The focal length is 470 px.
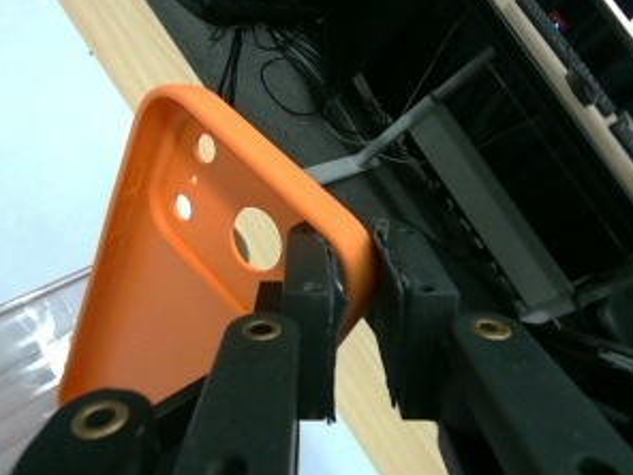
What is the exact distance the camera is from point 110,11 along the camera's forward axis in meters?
0.356

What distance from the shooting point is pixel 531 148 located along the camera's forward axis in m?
1.571

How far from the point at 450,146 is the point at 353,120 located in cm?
49.7

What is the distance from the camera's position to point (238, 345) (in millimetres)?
67

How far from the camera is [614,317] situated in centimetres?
148.7

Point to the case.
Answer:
(180, 285)

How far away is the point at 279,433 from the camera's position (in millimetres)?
52

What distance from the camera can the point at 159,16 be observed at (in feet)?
4.624

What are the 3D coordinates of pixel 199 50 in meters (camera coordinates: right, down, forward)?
(-0.369, -0.593, 1.455)

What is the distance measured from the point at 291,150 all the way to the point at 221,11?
0.522 m

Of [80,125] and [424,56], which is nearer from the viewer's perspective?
[80,125]

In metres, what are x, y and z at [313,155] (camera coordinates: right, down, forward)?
(-0.011, -0.282, 1.585)

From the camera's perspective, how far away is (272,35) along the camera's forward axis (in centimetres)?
177.5

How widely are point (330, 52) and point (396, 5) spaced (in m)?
0.335

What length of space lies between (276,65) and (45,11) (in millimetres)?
1499

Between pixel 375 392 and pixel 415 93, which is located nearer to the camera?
pixel 375 392

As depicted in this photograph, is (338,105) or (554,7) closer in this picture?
(554,7)

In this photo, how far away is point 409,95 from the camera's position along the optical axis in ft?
5.645
